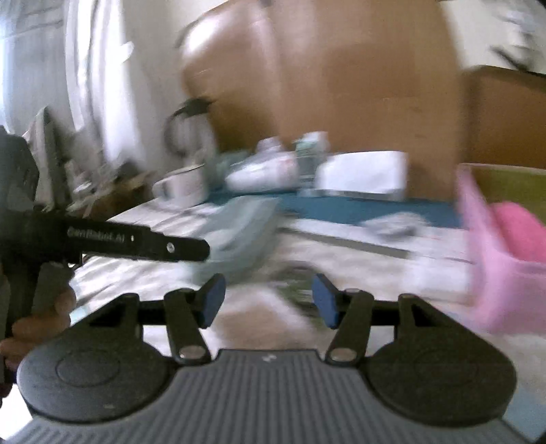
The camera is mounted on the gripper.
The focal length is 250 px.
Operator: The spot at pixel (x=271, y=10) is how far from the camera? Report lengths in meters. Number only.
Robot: 0.448
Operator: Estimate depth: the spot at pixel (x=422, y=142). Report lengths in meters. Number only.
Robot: 0.413
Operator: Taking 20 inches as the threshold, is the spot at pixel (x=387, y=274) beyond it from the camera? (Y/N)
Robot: N
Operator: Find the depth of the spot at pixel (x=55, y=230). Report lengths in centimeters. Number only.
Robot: 10.4
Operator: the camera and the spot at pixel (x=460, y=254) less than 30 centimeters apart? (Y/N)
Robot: Y
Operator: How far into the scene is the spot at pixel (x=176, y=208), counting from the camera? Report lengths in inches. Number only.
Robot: 22.2
